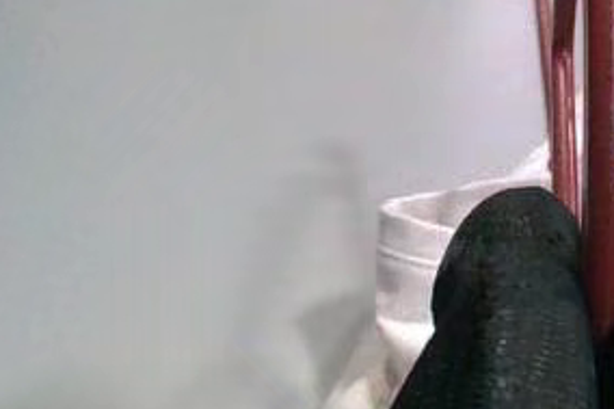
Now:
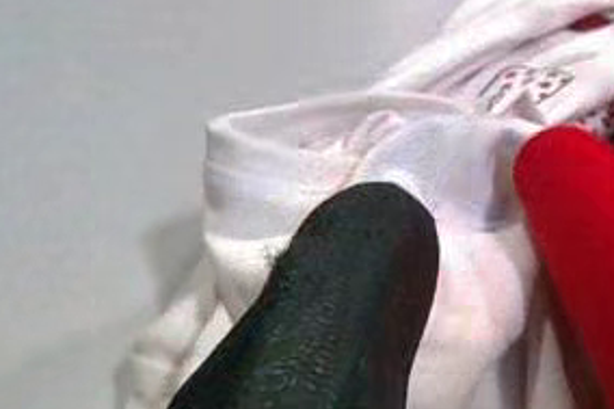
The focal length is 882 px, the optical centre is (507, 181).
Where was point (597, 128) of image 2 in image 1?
out of view
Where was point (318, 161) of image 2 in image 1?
hidden
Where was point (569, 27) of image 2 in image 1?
out of view
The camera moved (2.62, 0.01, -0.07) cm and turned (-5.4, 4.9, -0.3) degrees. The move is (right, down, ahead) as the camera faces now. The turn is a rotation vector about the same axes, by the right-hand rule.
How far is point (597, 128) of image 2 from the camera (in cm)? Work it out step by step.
Same point in image 1: out of view, so can't triangulate
Depth: about 35.3 cm
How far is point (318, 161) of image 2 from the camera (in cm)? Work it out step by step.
Same point in image 1: hidden, so can't triangulate
Depth: about 24.4 cm
